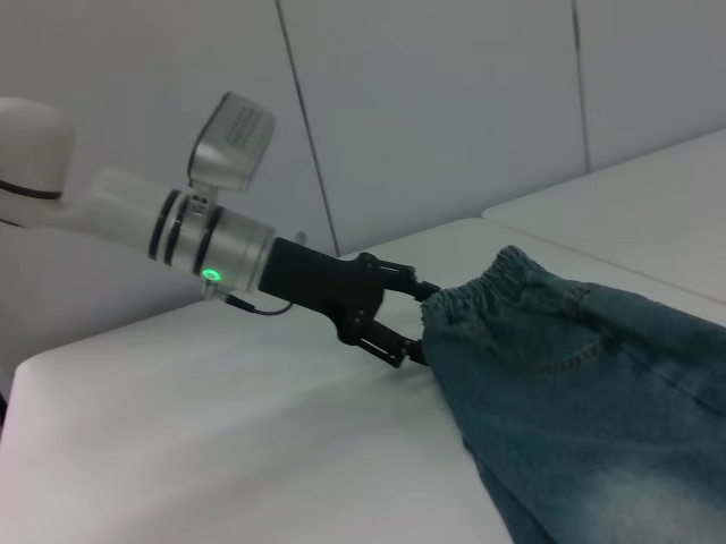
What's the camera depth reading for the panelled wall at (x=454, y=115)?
about 882 mm

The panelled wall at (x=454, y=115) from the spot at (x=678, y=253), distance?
about 338 mm

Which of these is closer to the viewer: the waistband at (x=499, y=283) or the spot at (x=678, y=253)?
the waistband at (x=499, y=283)

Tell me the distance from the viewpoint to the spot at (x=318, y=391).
about 572 mm

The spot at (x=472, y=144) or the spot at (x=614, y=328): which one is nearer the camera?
the spot at (x=614, y=328)

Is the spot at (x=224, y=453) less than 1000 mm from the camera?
yes

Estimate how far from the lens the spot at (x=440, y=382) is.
about 525 mm

